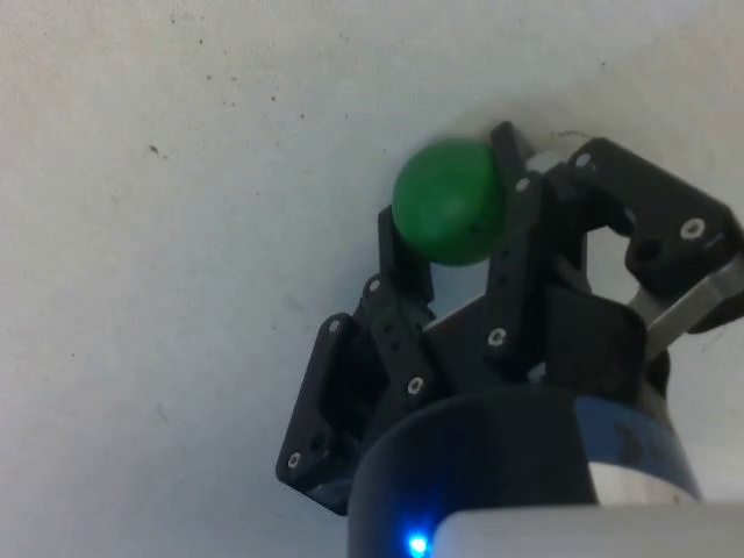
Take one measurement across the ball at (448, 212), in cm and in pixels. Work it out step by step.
Real size ~ 4.4 cm
Edges: (448, 137), (448, 265)
Size in pixels = 265 - 137 = 128 px
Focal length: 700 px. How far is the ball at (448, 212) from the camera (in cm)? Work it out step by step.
Distance = focal length * real size / size in pixels = 700 * 4.4 / 128 = 24.1 cm
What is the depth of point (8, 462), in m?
0.373
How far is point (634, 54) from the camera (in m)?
0.235
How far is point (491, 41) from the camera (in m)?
0.232
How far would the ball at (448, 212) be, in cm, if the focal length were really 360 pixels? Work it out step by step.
Distance = focal length * real size / size in pixels = 360 * 4.4 / 128 = 12.4 cm
